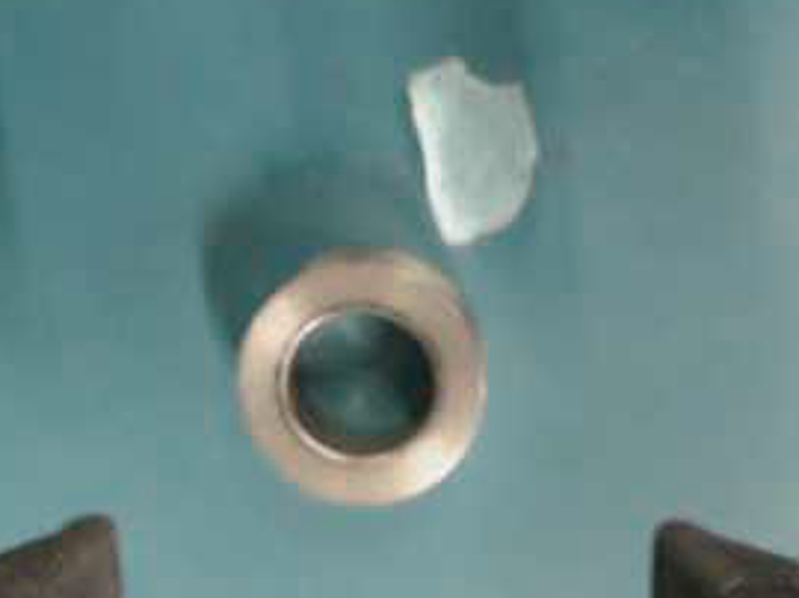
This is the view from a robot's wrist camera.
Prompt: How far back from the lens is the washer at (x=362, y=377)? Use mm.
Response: It's about 192 mm away.

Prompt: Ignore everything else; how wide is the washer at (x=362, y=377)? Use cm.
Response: 2.4 cm or so.

